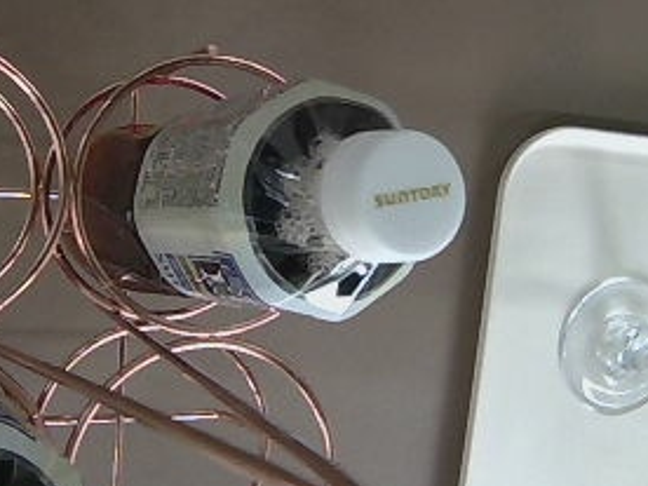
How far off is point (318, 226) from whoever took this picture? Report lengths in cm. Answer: About 27.4 cm.
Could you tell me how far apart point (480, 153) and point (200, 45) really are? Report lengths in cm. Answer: About 14.8 cm.
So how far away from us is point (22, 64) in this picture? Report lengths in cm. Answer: About 45.1 cm.
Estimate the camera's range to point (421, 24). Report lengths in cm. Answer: About 51.0 cm.
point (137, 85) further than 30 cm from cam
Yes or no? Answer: Yes.
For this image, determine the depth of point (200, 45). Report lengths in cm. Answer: About 47.6 cm.
